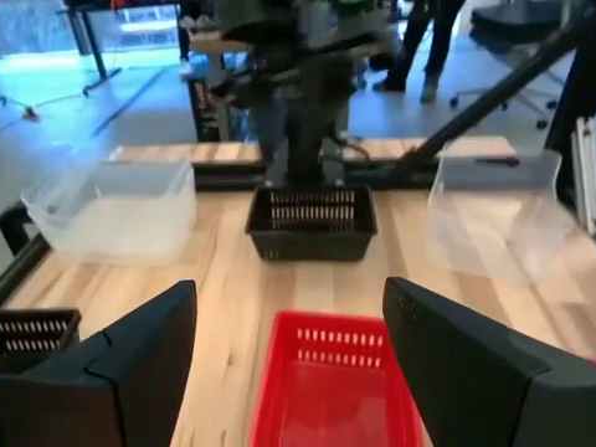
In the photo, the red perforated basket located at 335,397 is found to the right of the gripper.
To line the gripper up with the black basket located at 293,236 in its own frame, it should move 3.8 centimeters right and 12.0 centimeters down.
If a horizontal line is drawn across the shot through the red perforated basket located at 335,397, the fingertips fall above it.
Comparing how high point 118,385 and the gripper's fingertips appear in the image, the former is lower.
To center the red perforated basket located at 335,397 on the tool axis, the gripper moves 6.3 centimeters right and 20.8 centimeters down.
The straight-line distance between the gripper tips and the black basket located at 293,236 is 37.8 centimeters.
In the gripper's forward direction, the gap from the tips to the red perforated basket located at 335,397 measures 18.6 centimeters.
